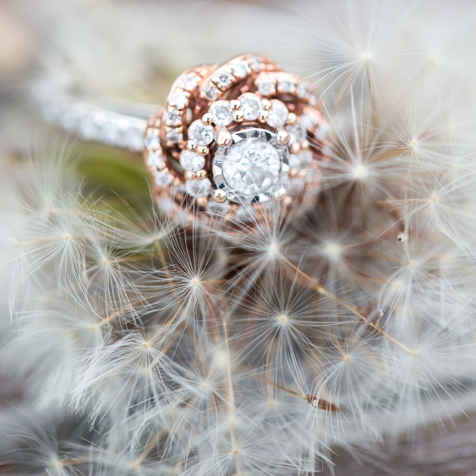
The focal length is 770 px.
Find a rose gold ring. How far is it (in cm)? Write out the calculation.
Location: (237, 142)
Opposite edges: (147, 163), (323, 118)
Size in the image = sqrt((323 - 147)^2 + (163 - 118)^2) = 182 px
Physical size: about 1.2 cm
Distance from the camera = focal length * physical size / size in the image = 770 * 1.2 / 182 = 5.1 cm
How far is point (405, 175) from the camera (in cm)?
5.1
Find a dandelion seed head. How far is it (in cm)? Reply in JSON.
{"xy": [274, 288], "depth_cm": 4.9}
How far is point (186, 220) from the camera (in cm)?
5.0
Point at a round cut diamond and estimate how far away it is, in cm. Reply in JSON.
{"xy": [251, 167], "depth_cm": 4.9}
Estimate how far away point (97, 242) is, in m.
0.05
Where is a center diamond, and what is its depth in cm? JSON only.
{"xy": [251, 166], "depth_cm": 4.9}
